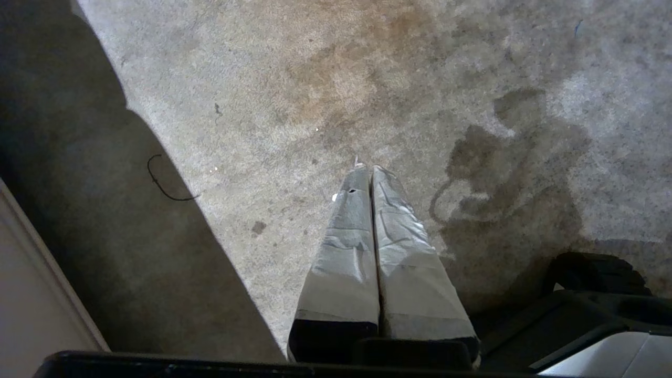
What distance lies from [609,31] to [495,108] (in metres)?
0.178

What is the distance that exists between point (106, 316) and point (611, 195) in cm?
81.7

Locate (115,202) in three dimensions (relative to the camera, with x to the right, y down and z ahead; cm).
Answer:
(-35.0, 1.4, 53.1)

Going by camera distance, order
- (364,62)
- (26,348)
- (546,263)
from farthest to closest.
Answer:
(546,263)
(364,62)
(26,348)

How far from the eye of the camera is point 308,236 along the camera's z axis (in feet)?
1.722

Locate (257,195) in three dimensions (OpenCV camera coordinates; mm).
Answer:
(-121, 2, 518)

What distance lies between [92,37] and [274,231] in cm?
39.4

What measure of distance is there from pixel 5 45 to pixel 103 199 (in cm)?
26.2

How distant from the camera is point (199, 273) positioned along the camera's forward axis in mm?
542

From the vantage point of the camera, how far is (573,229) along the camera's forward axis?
50.3cm

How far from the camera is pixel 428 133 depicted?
19.34 inches

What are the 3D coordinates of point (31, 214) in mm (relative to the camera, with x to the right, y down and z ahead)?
(-493, 34, 541)

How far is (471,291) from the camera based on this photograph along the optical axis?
1.725 feet

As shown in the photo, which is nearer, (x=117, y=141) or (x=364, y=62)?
(x=364, y=62)

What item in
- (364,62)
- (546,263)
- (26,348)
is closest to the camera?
(26,348)

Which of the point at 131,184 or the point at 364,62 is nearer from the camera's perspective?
the point at 364,62

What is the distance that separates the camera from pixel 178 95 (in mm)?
501

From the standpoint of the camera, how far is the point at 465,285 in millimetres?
525

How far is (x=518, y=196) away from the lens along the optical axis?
499 mm

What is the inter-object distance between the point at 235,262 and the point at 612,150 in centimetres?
58.6

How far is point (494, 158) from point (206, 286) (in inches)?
19.21

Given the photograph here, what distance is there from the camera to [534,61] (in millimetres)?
469
